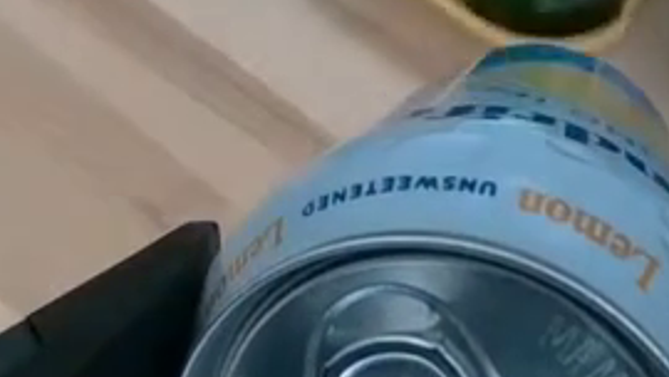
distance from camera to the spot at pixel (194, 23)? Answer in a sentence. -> From where the picture was taken, the spot at pixel (194, 23) is about 33.2 cm away.
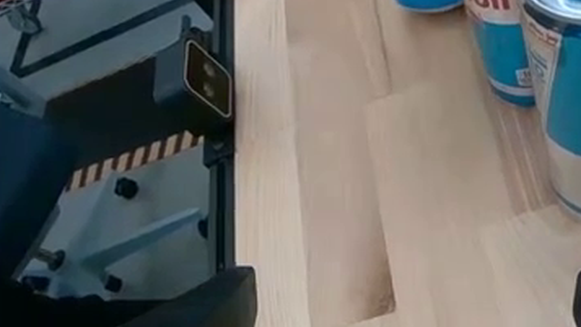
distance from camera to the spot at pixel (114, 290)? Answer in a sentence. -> From where the picture was taken, the spot at pixel (114, 290) is about 140.6 cm away.
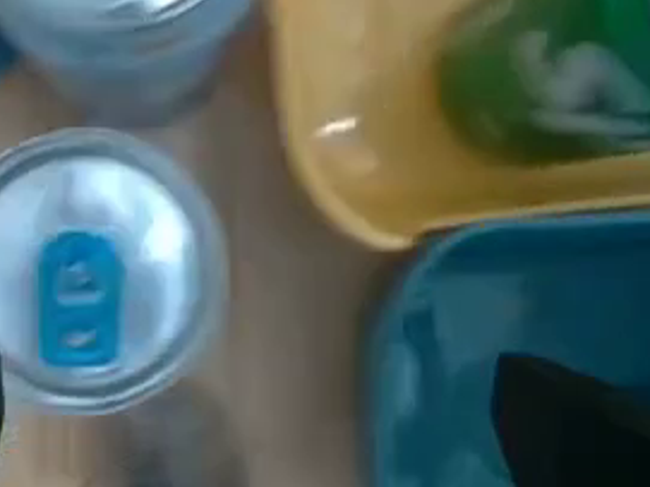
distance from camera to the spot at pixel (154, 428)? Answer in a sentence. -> From where the picture was taken, the spot at pixel (154, 428) is about 26.5 cm away.
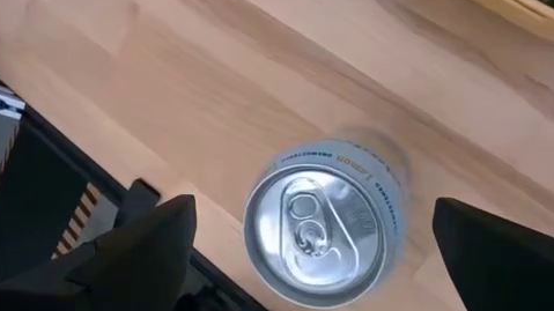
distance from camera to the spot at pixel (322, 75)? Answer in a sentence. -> From where the picture was taken, the spot at pixel (322, 75) is about 24.5 cm away.
